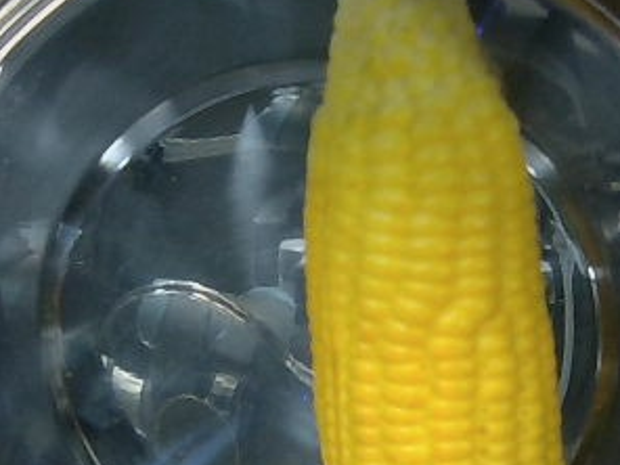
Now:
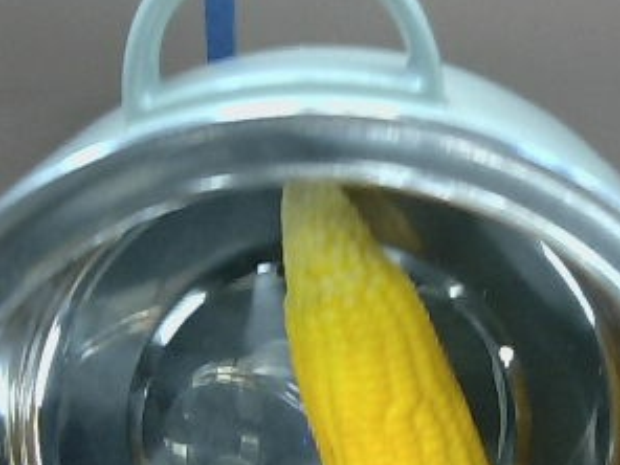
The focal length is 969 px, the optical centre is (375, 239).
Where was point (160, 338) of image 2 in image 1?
[112, 159]
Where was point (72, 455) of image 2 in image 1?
out of view
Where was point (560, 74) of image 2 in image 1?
out of view
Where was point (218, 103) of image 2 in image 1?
out of view
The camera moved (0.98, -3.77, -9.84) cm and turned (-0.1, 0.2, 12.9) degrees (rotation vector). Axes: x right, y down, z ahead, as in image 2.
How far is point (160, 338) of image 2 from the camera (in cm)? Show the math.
Match in image 1: (112, 159)
Lens distortion: small
Without the rotation = (112, 159) rotated by (0.1, -0.2, -12.9) degrees = (97, 218)
Parallax in y = 218 - 338 = -120 px
Pixels from centre = 218 - 239 = -21 px
Depth = (focal length * move down - pixels from centre * move ahead) / parallax = (969 * (-3.77) - (-21) * (-9.84)) / (-120) = (-3653.13 - 206.64) / (-120) = -3859.77 / (-120) = 32.2 cm
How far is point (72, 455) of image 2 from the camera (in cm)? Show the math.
Match in image 1: out of view, so can't triangulate
Depth: about 31.9 cm
